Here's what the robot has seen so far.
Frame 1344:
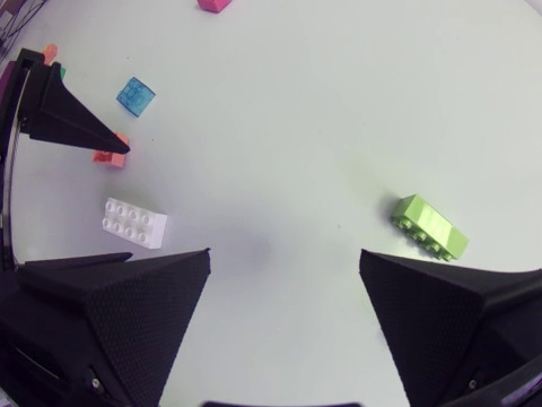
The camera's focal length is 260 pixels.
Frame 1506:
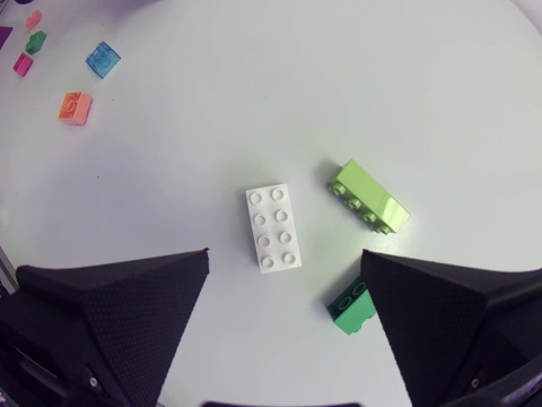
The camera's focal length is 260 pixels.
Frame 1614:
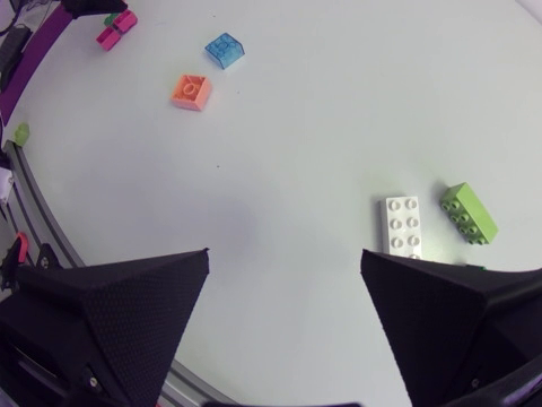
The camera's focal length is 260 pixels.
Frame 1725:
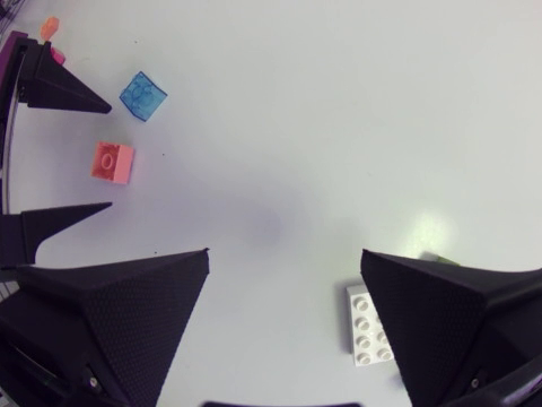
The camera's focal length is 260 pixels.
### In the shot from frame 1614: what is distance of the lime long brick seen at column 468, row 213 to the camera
~17.9 centimeters

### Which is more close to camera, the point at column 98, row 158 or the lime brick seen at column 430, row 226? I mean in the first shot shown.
the lime brick seen at column 430, row 226

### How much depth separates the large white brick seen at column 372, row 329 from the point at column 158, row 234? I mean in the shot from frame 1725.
~4.2 centimeters

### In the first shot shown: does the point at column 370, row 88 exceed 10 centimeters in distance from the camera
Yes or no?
yes

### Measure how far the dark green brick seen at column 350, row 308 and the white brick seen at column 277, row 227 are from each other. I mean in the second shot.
~8.1 centimeters

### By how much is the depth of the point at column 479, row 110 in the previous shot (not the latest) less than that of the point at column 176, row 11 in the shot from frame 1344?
4.0 centimeters

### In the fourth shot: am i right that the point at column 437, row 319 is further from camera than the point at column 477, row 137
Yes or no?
no

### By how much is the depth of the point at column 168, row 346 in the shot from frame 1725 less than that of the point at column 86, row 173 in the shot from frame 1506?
13.4 centimeters

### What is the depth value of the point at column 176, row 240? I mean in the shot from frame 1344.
~21.8 centimeters

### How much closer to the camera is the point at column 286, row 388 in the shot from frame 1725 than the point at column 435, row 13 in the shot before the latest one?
5.0 centimeters

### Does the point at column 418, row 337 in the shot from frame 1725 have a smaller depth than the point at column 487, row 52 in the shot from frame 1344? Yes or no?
yes

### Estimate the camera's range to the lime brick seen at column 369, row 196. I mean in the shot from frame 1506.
~17.5 centimeters

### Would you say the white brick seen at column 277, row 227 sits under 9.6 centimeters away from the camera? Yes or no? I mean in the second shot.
no

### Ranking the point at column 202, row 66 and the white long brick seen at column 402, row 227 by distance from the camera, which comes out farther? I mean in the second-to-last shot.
the point at column 202, row 66

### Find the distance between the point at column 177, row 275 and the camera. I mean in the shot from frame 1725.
~8.9 centimeters

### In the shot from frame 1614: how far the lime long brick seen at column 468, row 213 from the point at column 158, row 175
~30.2 centimeters

